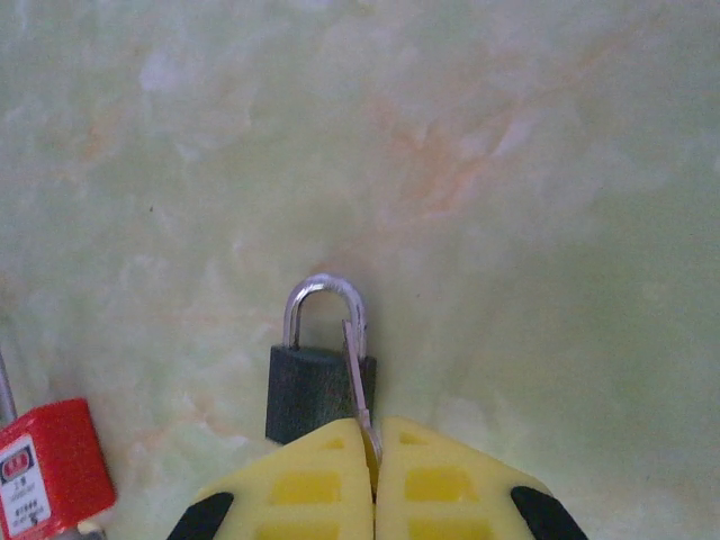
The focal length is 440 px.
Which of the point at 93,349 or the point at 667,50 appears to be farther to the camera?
the point at 93,349

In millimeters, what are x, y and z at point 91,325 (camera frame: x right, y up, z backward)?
(-111, -23, -178)

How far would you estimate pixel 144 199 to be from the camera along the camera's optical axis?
167mm

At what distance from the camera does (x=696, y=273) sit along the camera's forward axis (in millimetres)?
98

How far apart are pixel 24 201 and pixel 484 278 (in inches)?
8.15

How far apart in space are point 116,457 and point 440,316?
0.143 metres

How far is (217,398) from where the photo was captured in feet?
0.497

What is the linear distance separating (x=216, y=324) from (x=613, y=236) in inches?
4.88

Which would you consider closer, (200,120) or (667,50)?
(667,50)

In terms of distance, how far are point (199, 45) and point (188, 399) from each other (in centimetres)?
12.8

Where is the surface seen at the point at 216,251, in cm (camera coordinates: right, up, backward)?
(-5.1, 0.7, -15.3)

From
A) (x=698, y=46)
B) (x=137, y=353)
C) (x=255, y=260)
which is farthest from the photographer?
(x=137, y=353)

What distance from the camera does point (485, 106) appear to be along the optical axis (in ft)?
0.385

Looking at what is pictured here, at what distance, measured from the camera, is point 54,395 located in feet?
0.614

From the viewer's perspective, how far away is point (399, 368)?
125 mm

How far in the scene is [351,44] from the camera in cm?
13.3

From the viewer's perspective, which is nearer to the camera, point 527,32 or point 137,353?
point 527,32

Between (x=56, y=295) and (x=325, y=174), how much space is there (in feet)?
0.452

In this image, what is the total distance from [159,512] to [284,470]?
0.127 meters

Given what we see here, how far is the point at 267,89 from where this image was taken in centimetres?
14.6

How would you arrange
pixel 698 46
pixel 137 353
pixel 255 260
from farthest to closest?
pixel 137 353
pixel 255 260
pixel 698 46

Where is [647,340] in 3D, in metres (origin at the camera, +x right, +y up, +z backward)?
(0.067, -0.016, -0.101)

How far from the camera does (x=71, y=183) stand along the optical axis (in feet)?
0.607
